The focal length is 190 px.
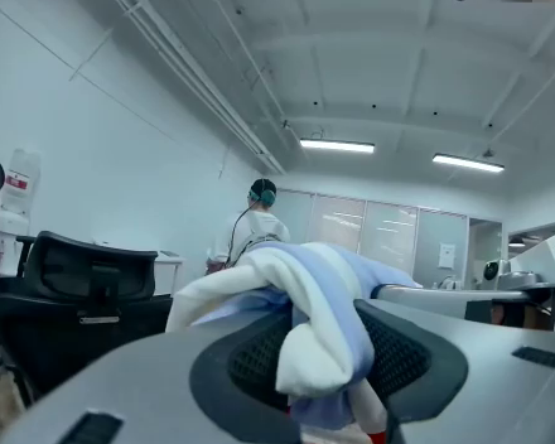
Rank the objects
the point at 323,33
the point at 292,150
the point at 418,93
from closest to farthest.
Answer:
the point at 323,33 < the point at 418,93 < the point at 292,150

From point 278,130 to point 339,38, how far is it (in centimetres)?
192.1

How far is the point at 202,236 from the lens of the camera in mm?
2983

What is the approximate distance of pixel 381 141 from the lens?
309.0 centimetres

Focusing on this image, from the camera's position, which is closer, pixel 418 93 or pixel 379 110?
pixel 418 93

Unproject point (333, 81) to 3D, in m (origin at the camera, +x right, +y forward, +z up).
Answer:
(0.739, 2.290, 2.076)

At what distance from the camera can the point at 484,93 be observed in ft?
4.16

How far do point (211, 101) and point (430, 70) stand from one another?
9.159 ft

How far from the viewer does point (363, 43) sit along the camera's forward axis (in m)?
1.54

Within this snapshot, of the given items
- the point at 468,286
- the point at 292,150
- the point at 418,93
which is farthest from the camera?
the point at 292,150

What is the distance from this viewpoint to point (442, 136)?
7.554 feet

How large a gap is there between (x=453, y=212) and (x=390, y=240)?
1.38m

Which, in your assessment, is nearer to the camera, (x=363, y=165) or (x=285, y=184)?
(x=363, y=165)

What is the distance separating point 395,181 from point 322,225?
1692mm

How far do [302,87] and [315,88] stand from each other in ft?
0.75

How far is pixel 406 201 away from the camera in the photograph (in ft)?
9.88

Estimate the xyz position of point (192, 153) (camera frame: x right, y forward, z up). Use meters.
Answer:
(-1.196, 2.515, 0.918)

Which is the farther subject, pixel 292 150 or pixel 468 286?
pixel 292 150

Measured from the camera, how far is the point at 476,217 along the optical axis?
2.35 meters

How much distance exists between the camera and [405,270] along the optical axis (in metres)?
2.82

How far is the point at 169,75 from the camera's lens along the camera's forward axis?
1848mm

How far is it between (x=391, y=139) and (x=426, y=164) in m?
0.95

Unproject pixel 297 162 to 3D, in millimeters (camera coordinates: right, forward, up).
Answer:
(396, 3985, 1297)
